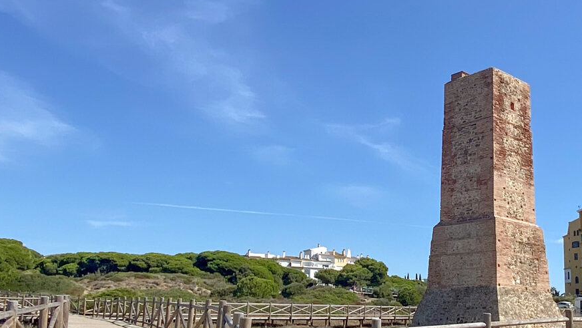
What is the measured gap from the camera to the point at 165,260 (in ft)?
196

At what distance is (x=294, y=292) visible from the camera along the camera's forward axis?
50.3 meters

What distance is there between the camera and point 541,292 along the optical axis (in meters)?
18.9

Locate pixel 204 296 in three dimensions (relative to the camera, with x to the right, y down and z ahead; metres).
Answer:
(-5.68, 9.36, 41.75)

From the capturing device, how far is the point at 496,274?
17766mm

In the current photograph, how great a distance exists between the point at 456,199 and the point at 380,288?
105 ft

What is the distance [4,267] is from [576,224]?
5024 cm

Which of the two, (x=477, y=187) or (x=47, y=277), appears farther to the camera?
(x=47, y=277)

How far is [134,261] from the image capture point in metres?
58.5

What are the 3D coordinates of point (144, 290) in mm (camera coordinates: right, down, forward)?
(-11110, 10248, 48827)

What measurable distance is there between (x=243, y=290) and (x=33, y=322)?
22944 millimetres

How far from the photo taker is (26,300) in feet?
69.9

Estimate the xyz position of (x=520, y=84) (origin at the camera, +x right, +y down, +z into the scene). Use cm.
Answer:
(821, -286, 2024)

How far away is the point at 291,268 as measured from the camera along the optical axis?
6020 cm

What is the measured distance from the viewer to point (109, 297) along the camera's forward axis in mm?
39026

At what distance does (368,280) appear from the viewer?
5787cm

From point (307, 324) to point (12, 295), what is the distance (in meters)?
13.8

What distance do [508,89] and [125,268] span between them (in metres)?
46.5

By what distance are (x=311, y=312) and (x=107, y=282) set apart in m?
32.3
